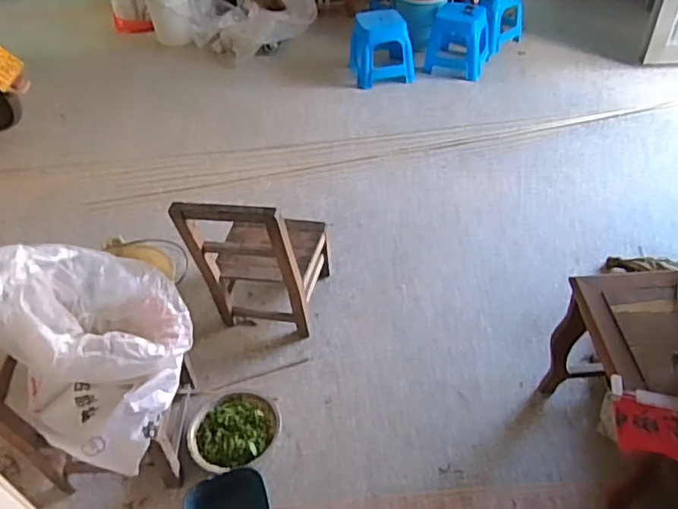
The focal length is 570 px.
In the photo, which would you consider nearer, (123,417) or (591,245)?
(123,417)

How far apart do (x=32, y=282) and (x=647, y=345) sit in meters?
1.42

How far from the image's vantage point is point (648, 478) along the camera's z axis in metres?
1.39

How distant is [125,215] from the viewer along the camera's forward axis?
241.1 cm

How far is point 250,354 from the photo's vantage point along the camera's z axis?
1.87 meters

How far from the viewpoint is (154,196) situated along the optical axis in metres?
2.48

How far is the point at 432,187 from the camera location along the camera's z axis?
2465 mm

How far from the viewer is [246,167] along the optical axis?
2.60 meters

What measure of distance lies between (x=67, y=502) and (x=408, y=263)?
1.31m

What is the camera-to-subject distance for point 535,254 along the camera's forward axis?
2148mm

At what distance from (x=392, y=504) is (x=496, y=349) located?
62.2cm

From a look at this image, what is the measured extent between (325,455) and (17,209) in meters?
1.72

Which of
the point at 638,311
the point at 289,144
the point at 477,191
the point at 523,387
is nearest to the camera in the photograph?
the point at 638,311

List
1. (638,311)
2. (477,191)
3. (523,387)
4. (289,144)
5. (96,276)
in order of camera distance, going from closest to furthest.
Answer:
(638,311), (96,276), (523,387), (477,191), (289,144)

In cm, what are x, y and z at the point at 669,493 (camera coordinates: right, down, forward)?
(88.5, 64.0, 146.0)

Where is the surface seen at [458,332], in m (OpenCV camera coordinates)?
(0.407, 0.263, 1.895)

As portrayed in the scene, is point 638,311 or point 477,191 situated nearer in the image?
point 638,311

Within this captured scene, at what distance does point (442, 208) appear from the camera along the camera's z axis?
237.0cm

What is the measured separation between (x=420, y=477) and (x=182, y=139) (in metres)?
1.95

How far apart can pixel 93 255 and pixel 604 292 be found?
4.226ft

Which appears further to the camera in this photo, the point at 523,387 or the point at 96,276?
the point at 523,387

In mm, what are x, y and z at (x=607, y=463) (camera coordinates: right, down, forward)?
(747, 583, 1530)

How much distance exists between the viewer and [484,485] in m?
1.53
